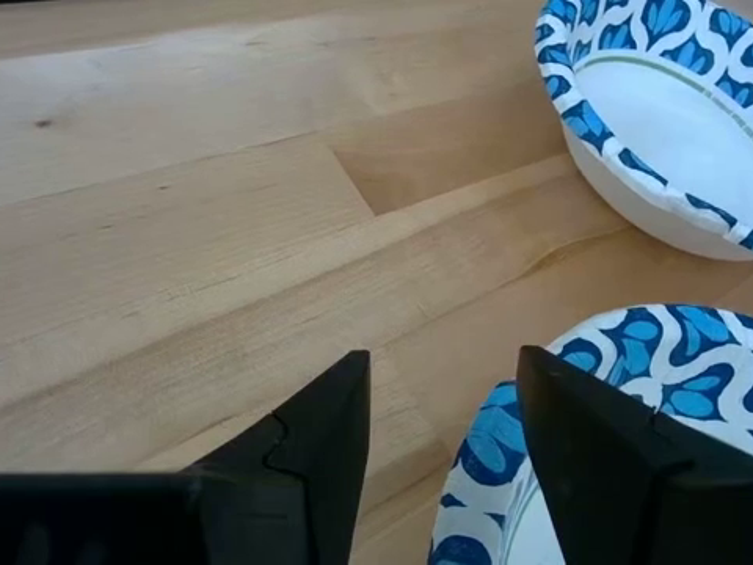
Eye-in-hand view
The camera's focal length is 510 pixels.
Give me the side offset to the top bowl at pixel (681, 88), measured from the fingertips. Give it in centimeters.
Right: 14.8 centimeters
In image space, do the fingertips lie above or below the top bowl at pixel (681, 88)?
Below
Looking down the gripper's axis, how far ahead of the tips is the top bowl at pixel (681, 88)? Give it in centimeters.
20.0 centimeters
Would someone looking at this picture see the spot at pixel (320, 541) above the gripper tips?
No
